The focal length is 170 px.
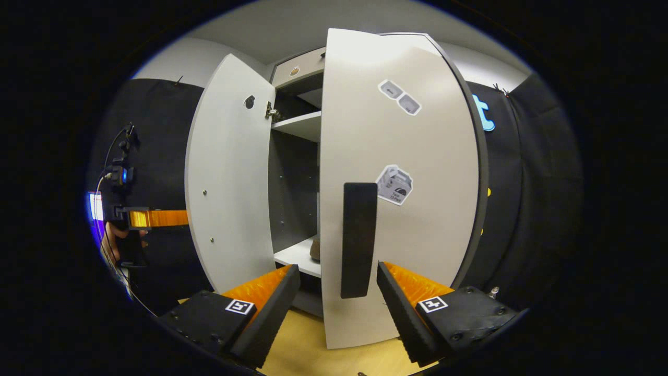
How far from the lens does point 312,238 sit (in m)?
0.646

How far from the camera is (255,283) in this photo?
0.322 feet

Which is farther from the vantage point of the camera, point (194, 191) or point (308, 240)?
point (308, 240)

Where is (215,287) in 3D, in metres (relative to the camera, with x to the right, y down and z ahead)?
(-0.300, 0.270, 0.266)

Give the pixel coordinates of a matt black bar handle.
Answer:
(359, 239)

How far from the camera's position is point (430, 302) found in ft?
0.200

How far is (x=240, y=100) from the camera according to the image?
318 millimetres

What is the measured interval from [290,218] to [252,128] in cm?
34.8

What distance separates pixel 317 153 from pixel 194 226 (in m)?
0.556

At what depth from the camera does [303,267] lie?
41.4cm

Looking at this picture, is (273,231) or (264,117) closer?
(264,117)

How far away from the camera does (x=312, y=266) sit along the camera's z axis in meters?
0.429

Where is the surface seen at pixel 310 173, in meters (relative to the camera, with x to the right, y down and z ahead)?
(-0.099, -0.086, 0.646)

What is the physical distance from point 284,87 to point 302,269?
2.060 feet

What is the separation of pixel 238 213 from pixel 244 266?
0.167 meters

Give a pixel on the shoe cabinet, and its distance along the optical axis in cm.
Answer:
[297, 68], 36.6 cm

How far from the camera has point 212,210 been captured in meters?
0.295

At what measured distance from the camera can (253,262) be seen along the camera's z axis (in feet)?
1.266

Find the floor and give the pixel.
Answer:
(308,355)

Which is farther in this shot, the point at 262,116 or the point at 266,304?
the point at 262,116
